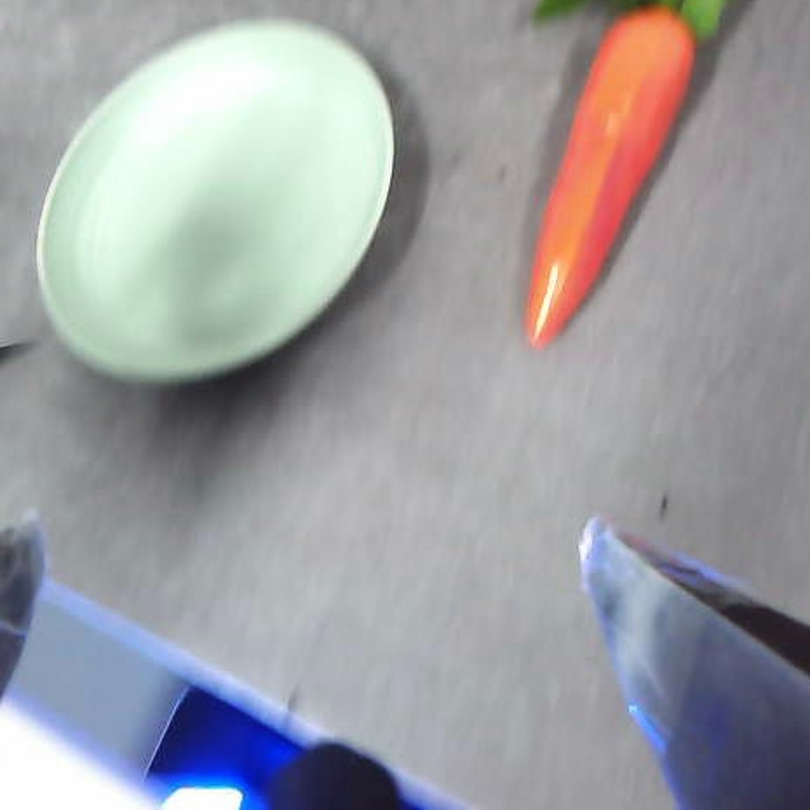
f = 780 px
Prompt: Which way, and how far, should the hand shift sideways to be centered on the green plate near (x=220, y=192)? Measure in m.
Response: left 0.054

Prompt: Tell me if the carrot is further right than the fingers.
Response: yes

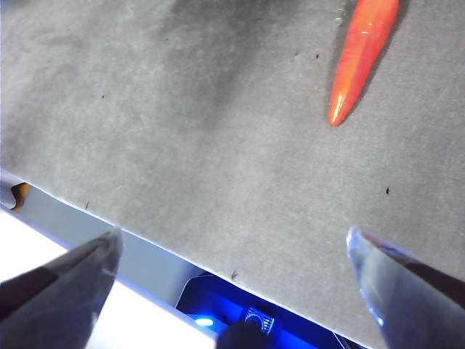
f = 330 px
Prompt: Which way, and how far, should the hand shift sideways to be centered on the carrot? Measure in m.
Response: right 0.128

